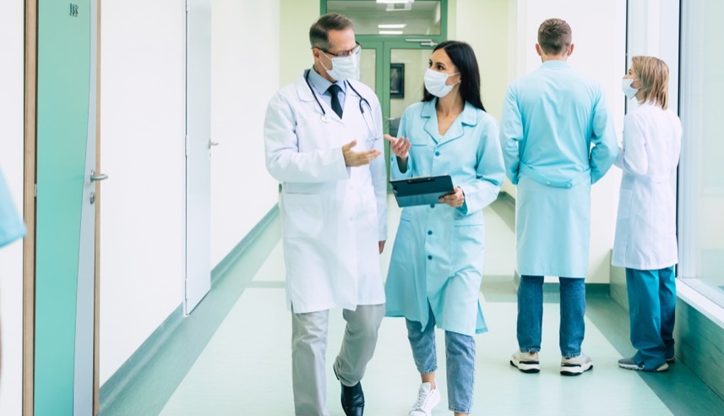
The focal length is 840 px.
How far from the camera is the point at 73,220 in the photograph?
3.01 m

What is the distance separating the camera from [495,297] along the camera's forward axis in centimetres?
550

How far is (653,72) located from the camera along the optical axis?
3767mm

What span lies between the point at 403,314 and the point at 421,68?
31.1ft

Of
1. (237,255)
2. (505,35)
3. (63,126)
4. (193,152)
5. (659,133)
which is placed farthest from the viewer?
(505,35)

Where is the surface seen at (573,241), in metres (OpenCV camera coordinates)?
(0.96, 0.15, 3.79)

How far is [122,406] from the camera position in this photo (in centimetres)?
346

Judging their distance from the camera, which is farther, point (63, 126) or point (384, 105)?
point (384, 105)

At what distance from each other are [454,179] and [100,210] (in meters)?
1.42

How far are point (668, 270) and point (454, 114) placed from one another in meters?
1.51

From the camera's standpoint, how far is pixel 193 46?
498 centimetres

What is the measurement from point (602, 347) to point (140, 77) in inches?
105

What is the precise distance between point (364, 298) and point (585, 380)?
1.38 metres

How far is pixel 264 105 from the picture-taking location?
867 centimetres

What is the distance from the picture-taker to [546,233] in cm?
384

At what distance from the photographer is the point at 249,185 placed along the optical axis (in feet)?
24.9

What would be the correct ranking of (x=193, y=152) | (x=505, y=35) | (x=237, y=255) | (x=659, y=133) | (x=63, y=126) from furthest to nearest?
(x=505, y=35)
(x=237, y=255)
(x=193, y=152)
(x=659, y=133)
(x=63, y=126)

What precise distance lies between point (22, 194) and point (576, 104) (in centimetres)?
232

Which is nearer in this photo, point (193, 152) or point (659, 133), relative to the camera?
point (659, 133)

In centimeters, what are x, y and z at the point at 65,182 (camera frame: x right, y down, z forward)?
(-103, -9, 292)

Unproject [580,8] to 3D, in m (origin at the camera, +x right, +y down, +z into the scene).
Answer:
(1.39, -1.27, 5.25)

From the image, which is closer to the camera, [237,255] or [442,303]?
[442,303]

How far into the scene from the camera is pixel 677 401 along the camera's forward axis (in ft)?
11.5
